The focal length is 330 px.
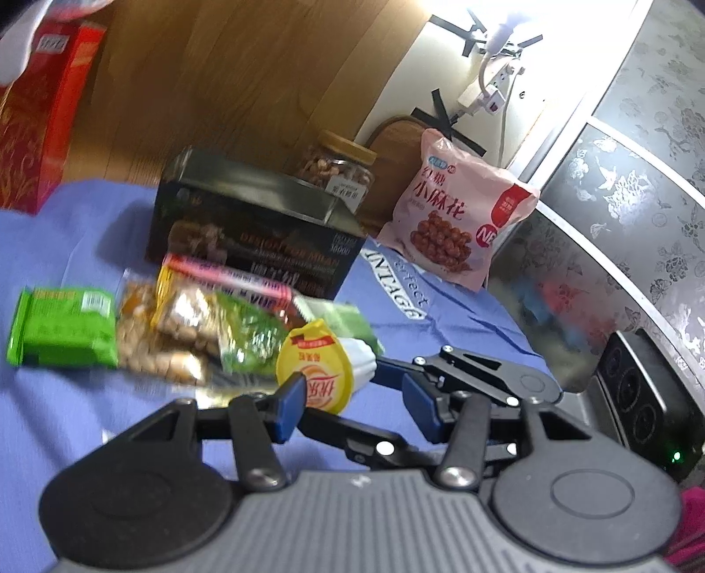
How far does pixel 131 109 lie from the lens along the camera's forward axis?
289mm

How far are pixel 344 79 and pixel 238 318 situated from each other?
15.18 inches

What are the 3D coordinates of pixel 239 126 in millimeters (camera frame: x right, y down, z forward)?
(-169, -247, 389)

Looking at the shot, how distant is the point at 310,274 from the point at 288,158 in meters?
0.25

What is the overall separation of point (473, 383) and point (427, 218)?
0.42 meters

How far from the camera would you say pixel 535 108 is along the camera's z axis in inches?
23.81

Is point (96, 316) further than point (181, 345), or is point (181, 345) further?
point (181, 345)

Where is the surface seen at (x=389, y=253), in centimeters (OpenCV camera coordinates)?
(4.8, -8.2, 54.1)

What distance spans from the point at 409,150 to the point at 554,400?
0.49 meters

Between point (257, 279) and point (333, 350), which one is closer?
point (333, 350)

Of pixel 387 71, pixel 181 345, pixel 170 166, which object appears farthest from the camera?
pixel 387 71

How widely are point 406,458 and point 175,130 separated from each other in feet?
1.50

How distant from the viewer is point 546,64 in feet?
1.69

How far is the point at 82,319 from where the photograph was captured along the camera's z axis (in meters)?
0.15

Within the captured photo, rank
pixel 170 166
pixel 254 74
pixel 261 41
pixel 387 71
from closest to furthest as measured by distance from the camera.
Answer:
pixel 170 166 → pixel 261 41 → pixel 254 74 → pixel 387 71

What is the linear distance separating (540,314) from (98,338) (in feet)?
2.66

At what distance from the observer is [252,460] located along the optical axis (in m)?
0.07

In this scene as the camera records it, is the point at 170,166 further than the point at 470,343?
No

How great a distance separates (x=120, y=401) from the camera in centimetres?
15.4

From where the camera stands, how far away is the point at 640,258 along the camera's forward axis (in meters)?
0.51

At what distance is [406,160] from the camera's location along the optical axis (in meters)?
0.54

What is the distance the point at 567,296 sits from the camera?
0.65 m

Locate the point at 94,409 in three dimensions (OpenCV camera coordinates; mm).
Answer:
(-157, 63, 139)
